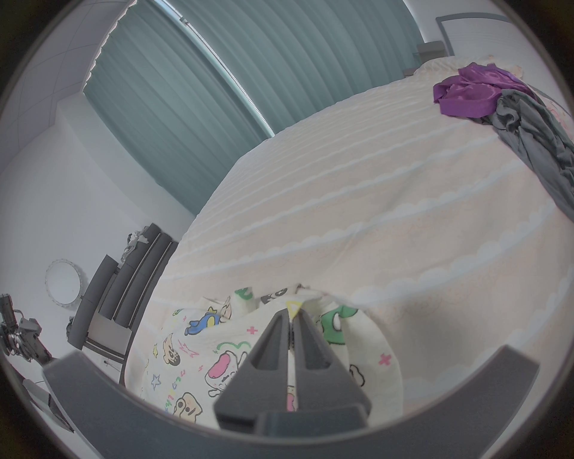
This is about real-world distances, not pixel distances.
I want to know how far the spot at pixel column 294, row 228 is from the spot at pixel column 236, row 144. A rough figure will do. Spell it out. one hundred fifty-five centimetres
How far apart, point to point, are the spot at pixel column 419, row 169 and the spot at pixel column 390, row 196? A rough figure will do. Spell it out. seven centimetres
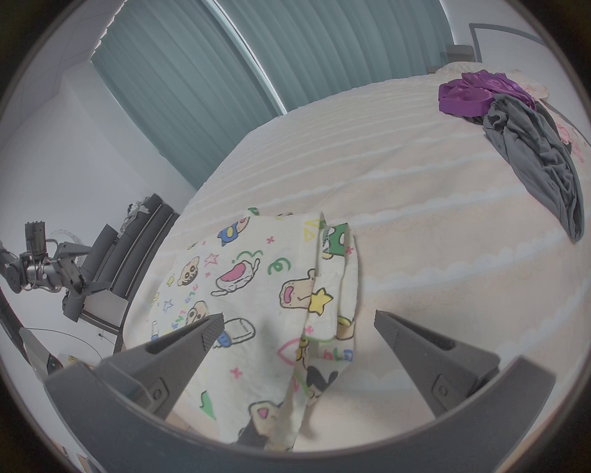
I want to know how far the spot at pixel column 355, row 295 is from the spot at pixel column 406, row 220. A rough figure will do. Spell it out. ten centimetres
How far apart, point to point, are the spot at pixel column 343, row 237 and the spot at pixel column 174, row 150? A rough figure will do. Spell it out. two hundred thirty-five centimetres
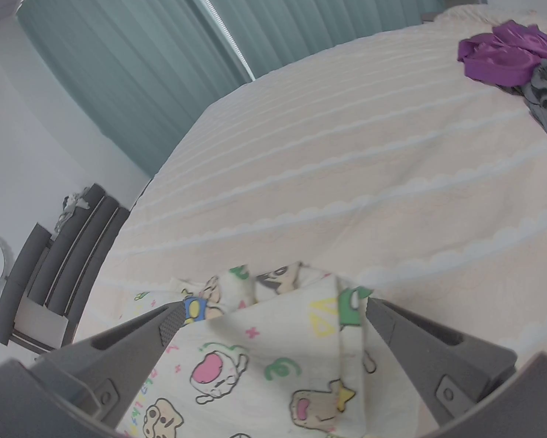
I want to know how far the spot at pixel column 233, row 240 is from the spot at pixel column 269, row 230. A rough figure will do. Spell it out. five centimetres
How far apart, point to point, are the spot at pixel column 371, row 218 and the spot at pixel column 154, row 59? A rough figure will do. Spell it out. one hundred eighty-two centimetres
